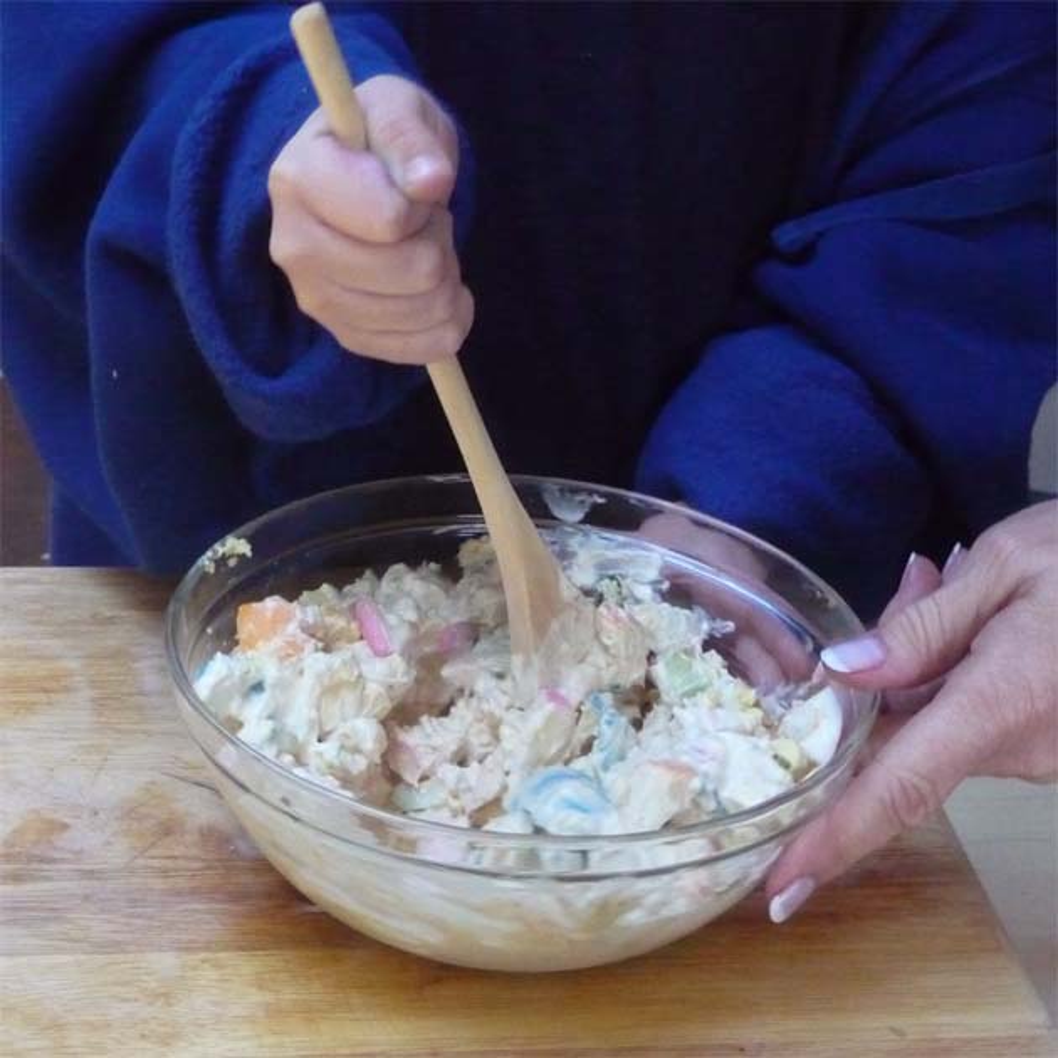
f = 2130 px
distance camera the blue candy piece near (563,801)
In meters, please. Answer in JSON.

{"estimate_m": 0.68}

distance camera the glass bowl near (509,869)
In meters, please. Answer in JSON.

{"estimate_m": 0.62}

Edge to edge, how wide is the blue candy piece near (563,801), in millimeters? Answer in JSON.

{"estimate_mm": 30}

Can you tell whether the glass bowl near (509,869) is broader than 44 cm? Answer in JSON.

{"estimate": false}

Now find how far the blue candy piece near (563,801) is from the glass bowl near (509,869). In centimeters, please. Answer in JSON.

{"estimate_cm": 6}

